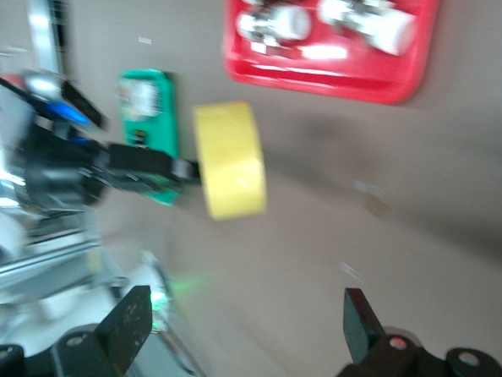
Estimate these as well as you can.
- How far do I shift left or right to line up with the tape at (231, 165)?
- Left 0.026 m.
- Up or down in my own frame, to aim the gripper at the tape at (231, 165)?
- Up.
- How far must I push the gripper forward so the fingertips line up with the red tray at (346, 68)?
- 0.275 m.
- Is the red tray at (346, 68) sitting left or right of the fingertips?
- Right.
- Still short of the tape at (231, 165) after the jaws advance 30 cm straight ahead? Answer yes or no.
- No.
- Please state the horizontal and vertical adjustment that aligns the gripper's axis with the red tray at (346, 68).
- Right 0.109 m, up 0.166 m.
